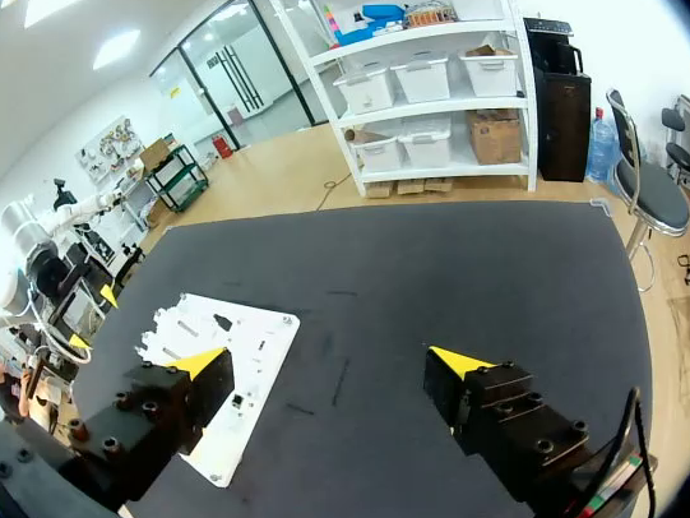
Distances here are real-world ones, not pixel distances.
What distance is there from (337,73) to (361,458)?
9.431 feet

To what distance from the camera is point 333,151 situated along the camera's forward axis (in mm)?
2327

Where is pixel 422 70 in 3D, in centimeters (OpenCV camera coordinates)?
(38.0, -90.7, 103.2)

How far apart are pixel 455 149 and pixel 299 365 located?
5.200 feet

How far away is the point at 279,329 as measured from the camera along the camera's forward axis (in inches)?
13.72

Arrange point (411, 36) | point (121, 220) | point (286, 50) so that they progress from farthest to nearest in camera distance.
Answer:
point (121, 220) → point (286, 50) → point (411, 36)

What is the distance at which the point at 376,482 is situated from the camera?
0.187m

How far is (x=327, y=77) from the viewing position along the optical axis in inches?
89.43

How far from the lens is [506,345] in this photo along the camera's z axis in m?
0.234

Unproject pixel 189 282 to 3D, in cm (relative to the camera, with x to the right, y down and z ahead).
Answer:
(-34.0, 5.2, 52.1)

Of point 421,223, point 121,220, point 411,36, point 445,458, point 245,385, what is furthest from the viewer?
point 121,220

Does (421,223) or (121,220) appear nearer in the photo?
(421,223)

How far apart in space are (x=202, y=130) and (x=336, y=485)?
176.42 inches

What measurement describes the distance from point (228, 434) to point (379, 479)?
18.8cm

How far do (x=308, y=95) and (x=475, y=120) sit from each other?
237.4cm

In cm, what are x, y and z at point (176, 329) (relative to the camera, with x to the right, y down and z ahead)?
(-30.8, 13.1, 41.5)

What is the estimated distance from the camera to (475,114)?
1192 mm

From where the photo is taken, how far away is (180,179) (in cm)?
265.9

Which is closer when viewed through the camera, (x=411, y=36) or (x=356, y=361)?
(x=356, y=361)

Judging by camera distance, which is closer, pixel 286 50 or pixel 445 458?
pixel 445 458

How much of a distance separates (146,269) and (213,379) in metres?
0.818

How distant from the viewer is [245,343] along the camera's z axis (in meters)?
0.353

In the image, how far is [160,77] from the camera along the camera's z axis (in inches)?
106.77
